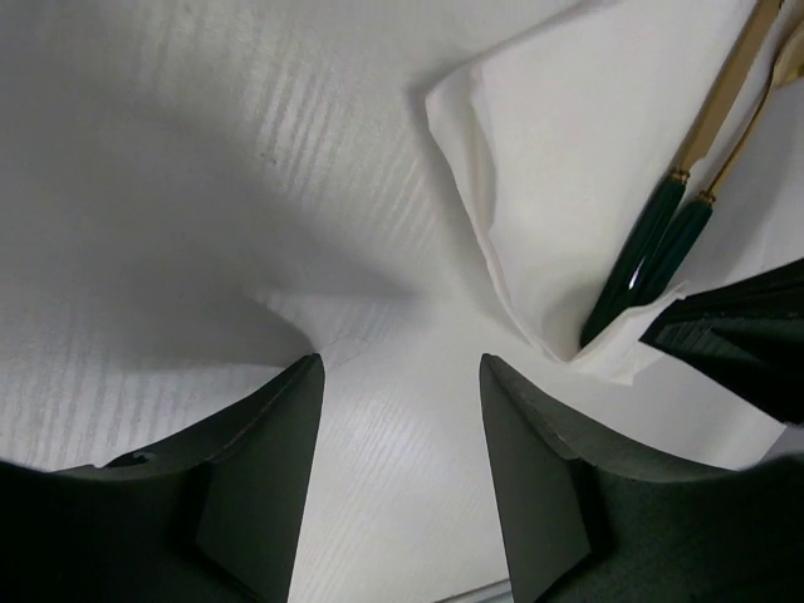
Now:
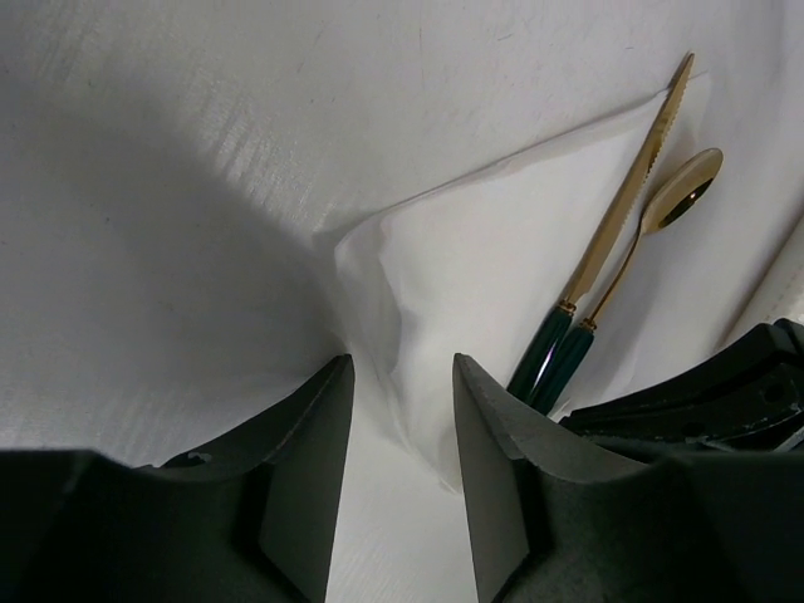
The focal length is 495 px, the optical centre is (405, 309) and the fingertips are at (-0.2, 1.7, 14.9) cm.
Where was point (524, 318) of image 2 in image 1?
[630, 187]
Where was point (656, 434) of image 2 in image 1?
[789, 310]
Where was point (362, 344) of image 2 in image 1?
[456, 201]
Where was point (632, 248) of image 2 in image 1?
[761, 102]
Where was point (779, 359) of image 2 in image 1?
out of view
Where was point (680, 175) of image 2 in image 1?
out of view
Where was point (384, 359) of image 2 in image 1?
[480, 216]
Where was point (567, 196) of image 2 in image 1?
[678, 36]
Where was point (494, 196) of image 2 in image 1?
[593, 37]
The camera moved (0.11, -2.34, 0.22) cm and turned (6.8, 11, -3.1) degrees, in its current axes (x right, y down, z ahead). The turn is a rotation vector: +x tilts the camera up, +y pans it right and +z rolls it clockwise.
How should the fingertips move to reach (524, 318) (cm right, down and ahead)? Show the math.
Same point in image 1: (630, 187)
Lens distortion: small
With the camera's turn undone = (630, 187) rotated by (-6.8, -11, 3.1) degrees = (524, 262)
Parallax in y = 262 - 318 = -56 px
Pixels from centre = 262 - 309 = -47 px
Depth = (focal length * move down - pixels from centre * move ahead) / parallax = (495 * (-2.34) - (-47) * 0.22) / (-56) = (-1158.3 - (-10.34)) / (-56) = -1147.96 / (-56) = 20.5 cm
Right of the camera = (x - centre x) * depth / focal length = (524 - 405) * 20.5 / 495 = 4.9 cm
Down from the camera = (y - centre y) * depth / focal length = (318 - 309) * 20.5 / 495 = 0.4 cm
From the fingertips = (right, down, depth) - fingertips = (4.9, 0.4, 20.5) - (-0.2, 1.7, 14.9) = (5.1, -1.3, 5.6) cm
If I closed now, would that point be between the fingertips? no
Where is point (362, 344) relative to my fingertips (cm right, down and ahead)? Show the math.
Same point in image 1: (456, 201)
Lens distortion: small
With the camera's turn undone = (456, 201) rotated by (-6.8, -11, 3.1) degrees = (365, 262)
Parallax in y = 262 - 344 = -82 px
Pixels from centre = 262 - 309 = -47 px
Depth = (focal length * move down - pixels from centre * move ahead) / parallax = (495 * (-2.34) - (-47) * 0.22) / (-82) = (-1158.3 - (-10.34)) / (-82) = -1147.96 / (-82) = 14.0 cm
Right of the camera = (x - centre x) * depth / focal length = (362 - 405) * 14.0 / 495 = -1.2 cm
Down from the camera = (y - centre y) * depth / focal length = (344 - 309) * 14.0 / 495 = 1.0 cm
From the fingertips = (right, down, depth) - fingertips = (-1.2, 1.0, 14.0) - (-0.2, 1.7, 14.9) = (-1.0, -0.7, -0.9) cm
If I closed now, would that point be between the fingertips? maybe
